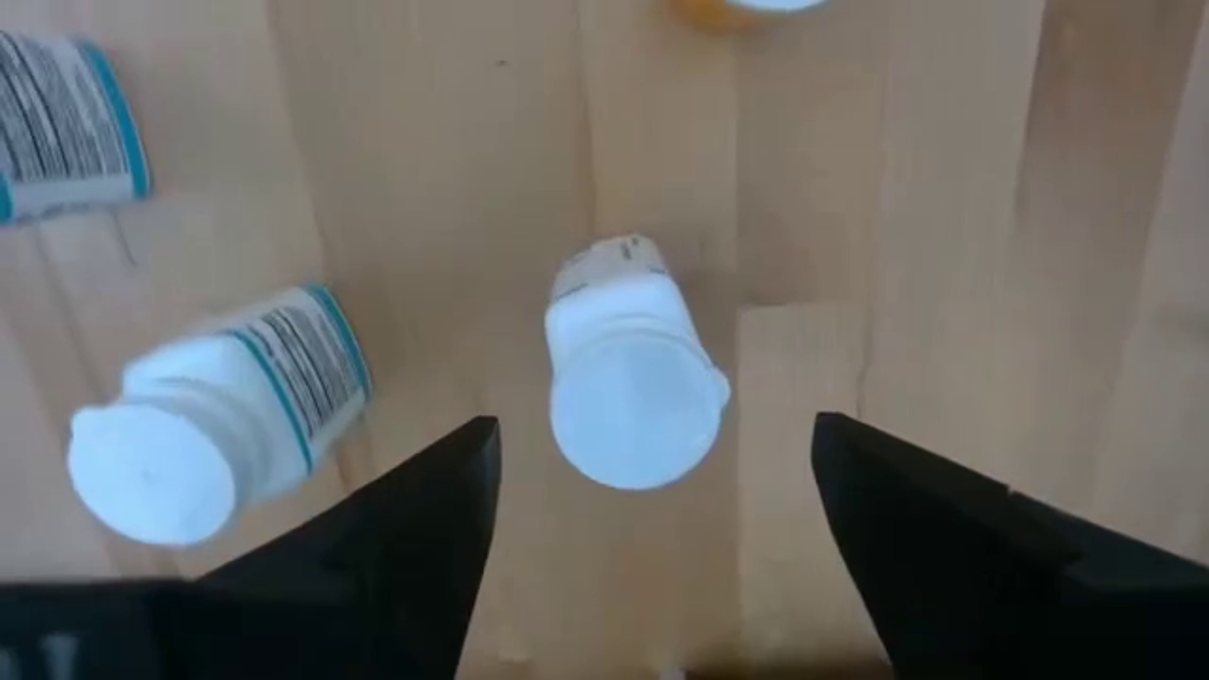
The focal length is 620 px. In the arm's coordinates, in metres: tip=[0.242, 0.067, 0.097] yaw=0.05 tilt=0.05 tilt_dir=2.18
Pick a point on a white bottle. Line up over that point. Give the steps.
White bottle: pixel (633, 384)
Spot straight below the gripper: (653, 390)
Offset right in the picture ≈ -0.004 m
Offset up in the picture ≈ 0.001 m
Picture right, in the arm's axes = (cos(yaw), sin(yaw)) = (cos(0.05), sin(0.05)) = (0.999, 0.050)
Picture up, in the arm's axes = (-sin(yaw), cos(yaw)) = (-0.050, 0.999)
Move = offset right × picture right + offset up × picture up = -0.004 × (0.999, 0.050) + 0.001 × (-0.050, 0.999) = (-0.004, 0.001) m
Target = tip + move = (0.242, 0.067) + (-0.004, 0.001) = (0.238, 0.068) m
Length of the move = √((-0.004)² + 0.001²) = 0.004 m
Lined up before the move (within 0.02 m)? 0.004 < 0.02, so yes
